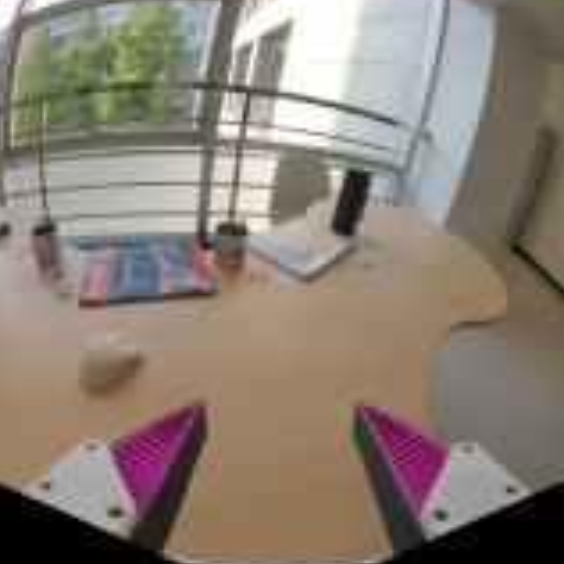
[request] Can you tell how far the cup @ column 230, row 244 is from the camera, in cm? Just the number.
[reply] 66
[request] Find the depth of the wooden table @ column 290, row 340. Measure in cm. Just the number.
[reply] 54
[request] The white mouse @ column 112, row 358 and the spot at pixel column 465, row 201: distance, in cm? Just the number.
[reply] 237
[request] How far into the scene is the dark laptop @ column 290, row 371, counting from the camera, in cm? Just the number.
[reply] No dark laptop in view
